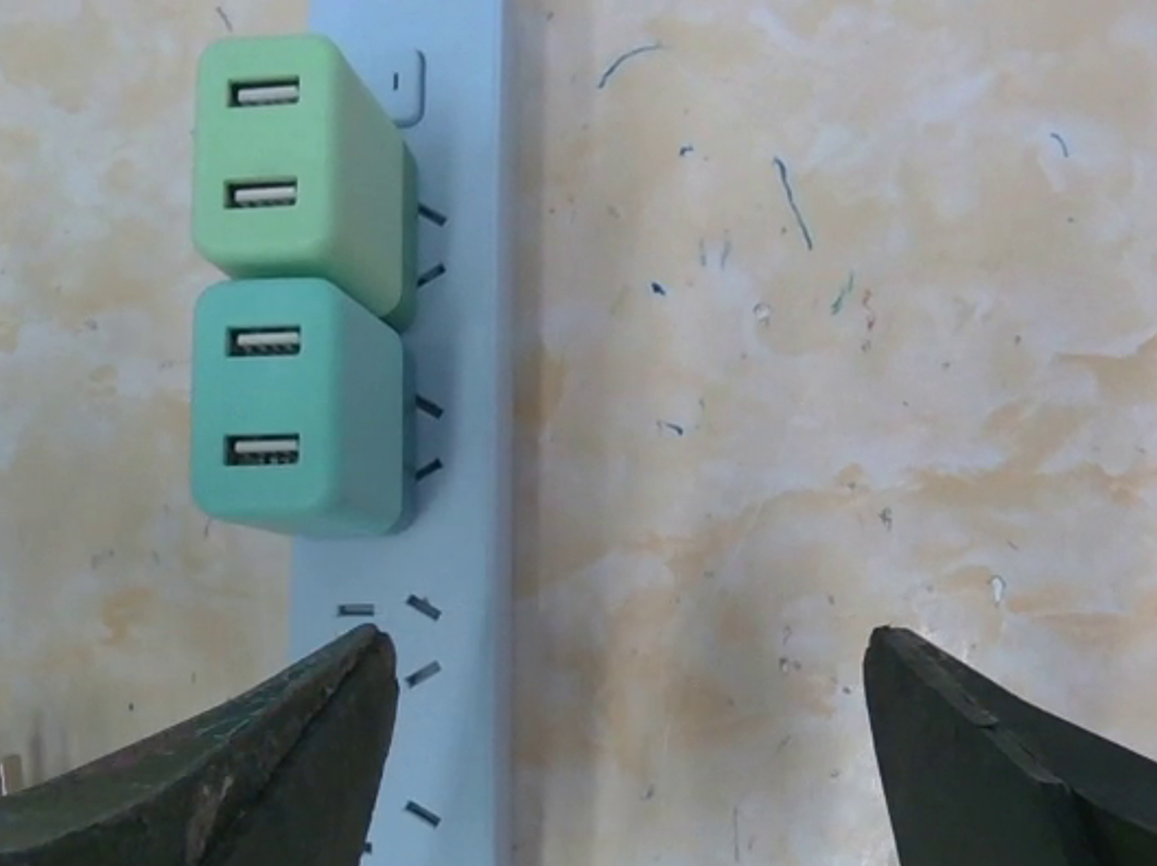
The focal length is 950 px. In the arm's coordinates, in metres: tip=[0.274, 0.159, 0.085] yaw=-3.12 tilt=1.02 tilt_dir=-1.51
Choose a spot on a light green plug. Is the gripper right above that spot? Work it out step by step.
Light green plug: pixel (302, 202)
Going straight down, the gripper lands at: (658, 647)
Error right in the image ~ -0.055 m
Error up in the image ~ 0.072 m
Image right, in the arm's axes = (cos(yaw), sin(yaw)) = (cos(-3.12), sin(-3.12)) = (-1.000, -0.022)
Image up, in the arm's axes = (-sin(yaw), cos(yaw)) = (0.022, -1.000)
Move = error right * image right + error up * image up = -0.055 * (-1.000, -0.022) + 0.072 * (0.022, -1.000) = (0.057, -0.071) m
Target = tip + move = (0.274, 0.159) + (0.057, -0.071) = (0.331, 0.088) m
Distance to move = sqrt(0.057**2 + (-0.071)**2) = 0.091 m
Lined up (within 0.02 m)? 0.091 >= 0.02, so no
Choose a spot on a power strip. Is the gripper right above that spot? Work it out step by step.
Power strip: pixel (418, 582)
Going straight down, the gripper lands at: (658, 647)
Error right in the image ~ -0.048 m
Error up in the image ~ 0.013 m
Image right, in the arm's axes = (cos(yaw), sin(yaw)) = (cos(-3.12), sin(-3.12)) = (-1.000, -0.022)
Image up, in the arm's axes = (-sin(yaw), cos(yaw)) = (0.022, -1.000)
Move = error right * image right + error up * image up = -0.048 * (-1.000, -0.022) + 0.013 * (0.022, -1.000) = (0.048, -0.012) m
Target = tip + move = (0.274, 0.159) + (0.048, -0.012) = (0.322, 0.147) m
Distance to move = sqrt(0.048**2 + (-0.012)**2) = 0.049 m
Lined up (within 0.02 m)? 0.049 >= 0.02, so no
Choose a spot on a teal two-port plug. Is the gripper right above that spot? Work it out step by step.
Teal two-port plug: pixel (302, 392)
Going straight down, the gripper lands at: (658, 647)
Error right in the image ~ -0.054 m
Error up in the image ~ 0.040 m
Image right, in the arm's axes = (cos(yaw), sin(yaw)) = (cos(-3.12), sin(-3.12)) = (-1.000, -0.022)
Image up, in the arm's axes = (-sin(yaw), cos(yaw)) = (0.022, -1.000)
Move = error right * image right + error up * image up = -0.054 * (-1.000, -0.022) + 0.040 * (0.022, -1.000) = (0.055, -0.039) m
Target = tip + move = (0.274, 0.159) + (0.055, -0.039) = (0.329, 0.120) m
Distance to move = sqrt(0.055**2 + (-0.039)**2) = 0.067 m
Lined up (within 0.02 m)? 0.067 >= 0.02, so no
